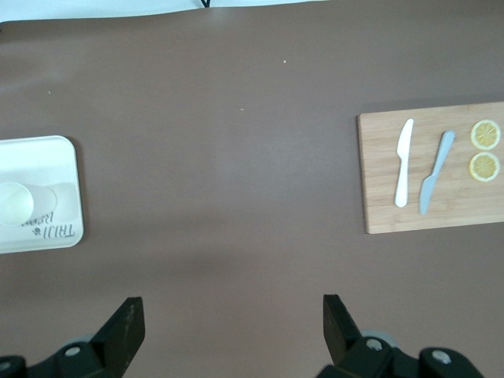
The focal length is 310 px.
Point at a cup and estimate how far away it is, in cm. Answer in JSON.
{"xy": [28, 208], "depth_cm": 53.0}
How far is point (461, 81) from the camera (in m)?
0.61
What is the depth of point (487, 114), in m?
0.59
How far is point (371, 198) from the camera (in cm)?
59.8
